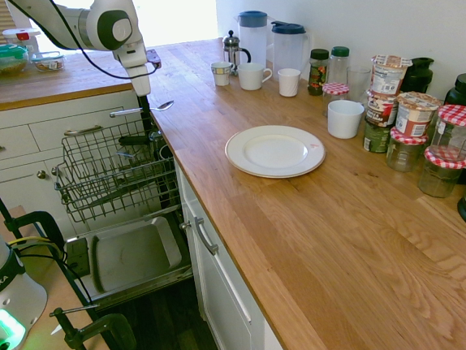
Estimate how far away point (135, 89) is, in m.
0.83
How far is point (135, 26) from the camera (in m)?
0.81
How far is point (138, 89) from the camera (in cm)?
83.0
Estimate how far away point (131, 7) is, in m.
0.78
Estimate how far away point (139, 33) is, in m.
0.83
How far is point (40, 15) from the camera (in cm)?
67.0
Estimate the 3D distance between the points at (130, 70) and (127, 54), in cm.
3.9
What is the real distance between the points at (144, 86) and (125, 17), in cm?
17.0
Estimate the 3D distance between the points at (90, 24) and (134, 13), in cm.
13.6
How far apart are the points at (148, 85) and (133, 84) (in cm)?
3.7
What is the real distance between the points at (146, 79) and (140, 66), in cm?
3.5
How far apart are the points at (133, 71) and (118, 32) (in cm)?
10.7
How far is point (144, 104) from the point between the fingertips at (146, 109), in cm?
2.8
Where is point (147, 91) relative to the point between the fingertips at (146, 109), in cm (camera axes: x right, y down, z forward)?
5.1, -2.8, -13.4
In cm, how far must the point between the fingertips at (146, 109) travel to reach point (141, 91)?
14.8
